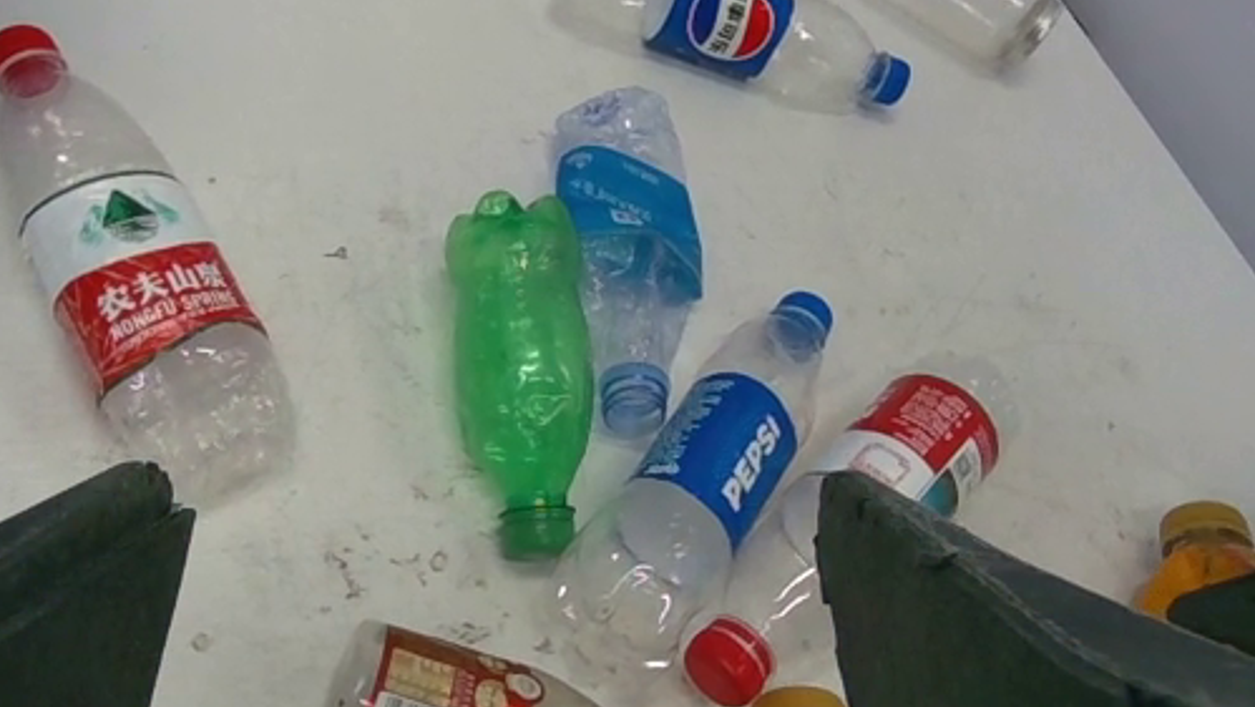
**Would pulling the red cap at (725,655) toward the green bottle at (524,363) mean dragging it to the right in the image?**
No

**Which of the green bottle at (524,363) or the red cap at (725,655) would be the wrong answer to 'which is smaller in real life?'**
The green bottle

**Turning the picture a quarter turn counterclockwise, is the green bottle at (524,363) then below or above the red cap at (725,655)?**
Below

